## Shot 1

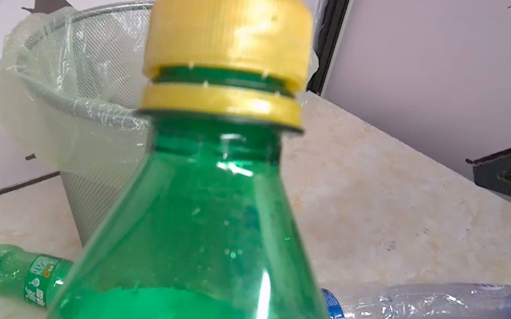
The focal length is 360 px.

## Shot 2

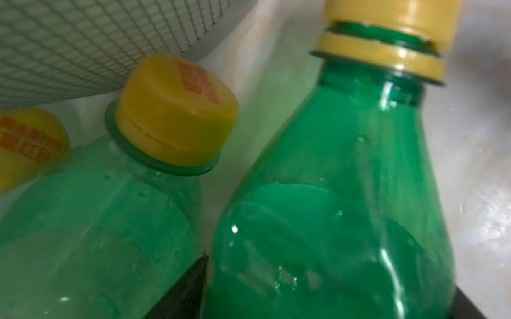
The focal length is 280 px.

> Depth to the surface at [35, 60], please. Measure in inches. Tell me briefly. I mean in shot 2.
About 2.9 inches from the camera.
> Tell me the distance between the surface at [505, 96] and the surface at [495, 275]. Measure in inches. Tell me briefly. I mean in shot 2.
Estimated: 2.3 inches.
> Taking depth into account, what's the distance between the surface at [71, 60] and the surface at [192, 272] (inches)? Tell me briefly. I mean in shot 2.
Somewhere around 2.4 inches.
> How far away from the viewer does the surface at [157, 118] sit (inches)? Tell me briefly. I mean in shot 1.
About 2.6 inches from the camera.
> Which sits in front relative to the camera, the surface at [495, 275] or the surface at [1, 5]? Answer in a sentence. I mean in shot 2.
The nearer one is the surface at [1, 5].
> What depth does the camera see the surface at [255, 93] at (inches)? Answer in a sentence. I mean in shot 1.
It's about 2.6 inches away.
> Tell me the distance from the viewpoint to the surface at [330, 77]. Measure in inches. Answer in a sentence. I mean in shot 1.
The surface at [330, 77] sits about 40.1 inches away.
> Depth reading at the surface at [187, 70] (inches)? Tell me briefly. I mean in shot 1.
2.5 inches.
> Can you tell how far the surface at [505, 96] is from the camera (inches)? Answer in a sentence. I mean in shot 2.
It's roughly 2.9 inches from the lens.
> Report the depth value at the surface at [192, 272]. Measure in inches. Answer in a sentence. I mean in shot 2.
The depth is 3.2 inches.
